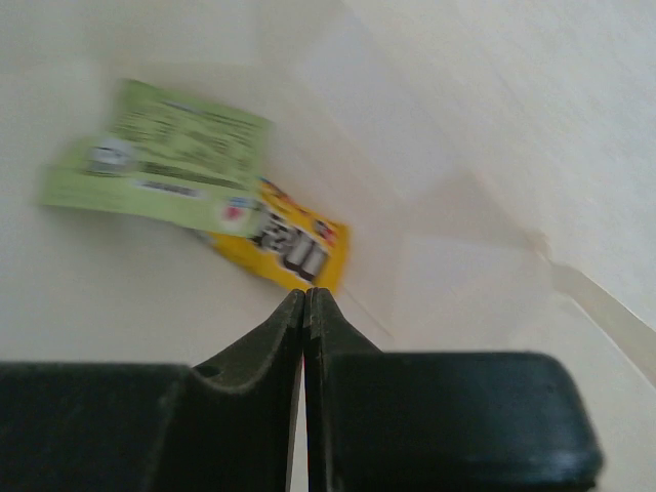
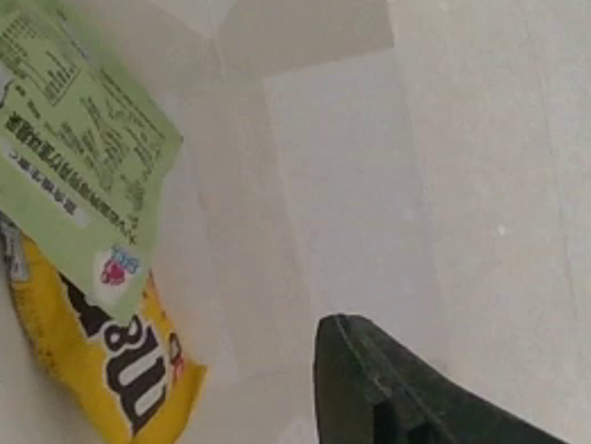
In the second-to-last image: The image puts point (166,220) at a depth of 21.8cm.
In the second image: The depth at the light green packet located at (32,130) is 24.1cm.
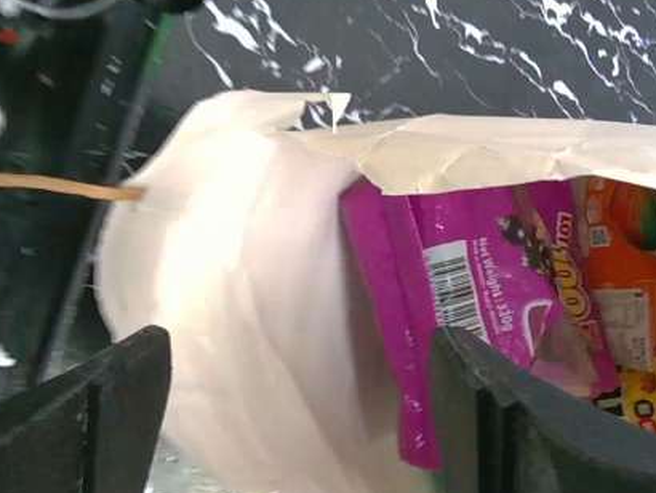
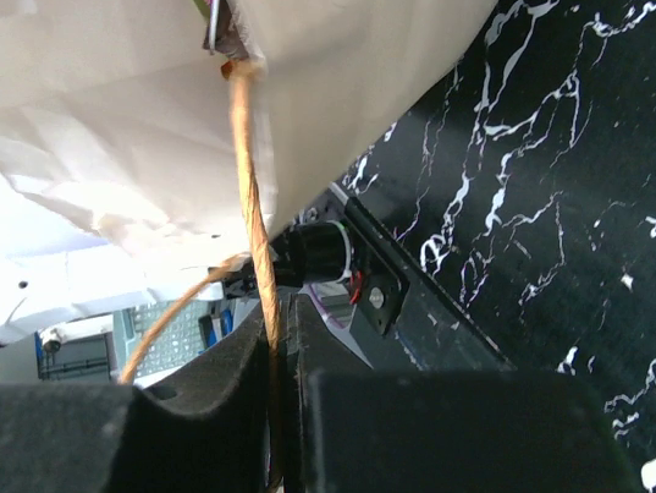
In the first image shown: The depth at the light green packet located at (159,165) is 22.5cm.
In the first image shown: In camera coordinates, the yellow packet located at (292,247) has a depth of 26.4cm.
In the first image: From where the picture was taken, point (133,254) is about 20.1cm away.
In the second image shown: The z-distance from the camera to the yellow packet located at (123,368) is 28.3cm.
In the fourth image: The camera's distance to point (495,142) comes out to 32.5cm.
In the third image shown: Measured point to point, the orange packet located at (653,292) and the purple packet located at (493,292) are 12.5cm apart.
